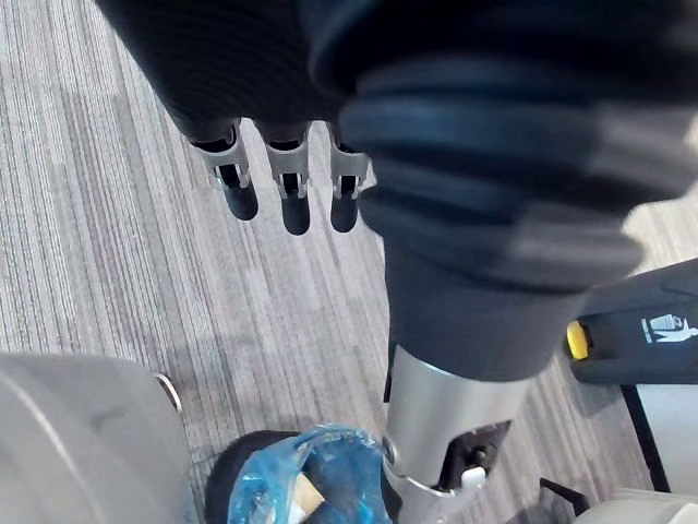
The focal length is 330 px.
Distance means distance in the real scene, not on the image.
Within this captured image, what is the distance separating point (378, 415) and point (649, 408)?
1.199 metres

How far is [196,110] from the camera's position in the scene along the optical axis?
84 millimetres

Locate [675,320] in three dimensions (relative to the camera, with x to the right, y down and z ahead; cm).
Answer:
(84.8, 12.9, 86.9)

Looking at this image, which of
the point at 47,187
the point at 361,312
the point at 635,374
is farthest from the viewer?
the point at 635,374

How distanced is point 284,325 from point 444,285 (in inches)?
22.97

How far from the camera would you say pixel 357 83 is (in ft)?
0.187

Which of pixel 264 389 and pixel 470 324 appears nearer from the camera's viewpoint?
pixel 470 324

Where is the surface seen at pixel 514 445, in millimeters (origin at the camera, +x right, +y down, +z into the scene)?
(420, 466, 881)

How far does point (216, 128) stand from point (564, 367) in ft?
4.274

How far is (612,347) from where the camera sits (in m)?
1.016

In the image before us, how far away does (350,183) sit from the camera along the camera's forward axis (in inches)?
5.43

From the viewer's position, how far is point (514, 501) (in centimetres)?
83.8

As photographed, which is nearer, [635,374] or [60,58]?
[60,58]

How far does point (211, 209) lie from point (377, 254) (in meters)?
0.371

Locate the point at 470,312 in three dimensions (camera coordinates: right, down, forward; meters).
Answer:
(0.021, 0.008, 0.062)

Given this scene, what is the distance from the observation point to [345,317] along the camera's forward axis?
69.2 cm

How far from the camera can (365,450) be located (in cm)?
38.8

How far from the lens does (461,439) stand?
2.99 inches

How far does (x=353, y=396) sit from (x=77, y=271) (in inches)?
19.77

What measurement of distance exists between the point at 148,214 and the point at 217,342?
23.5cm

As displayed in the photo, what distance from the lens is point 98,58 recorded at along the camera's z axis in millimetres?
550

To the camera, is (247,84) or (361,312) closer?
(247,84)

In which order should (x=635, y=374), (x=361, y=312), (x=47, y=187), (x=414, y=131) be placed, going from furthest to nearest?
(x=635, y=374), (x=361, y=312), (x=47, y=187), (x=414, y=131)
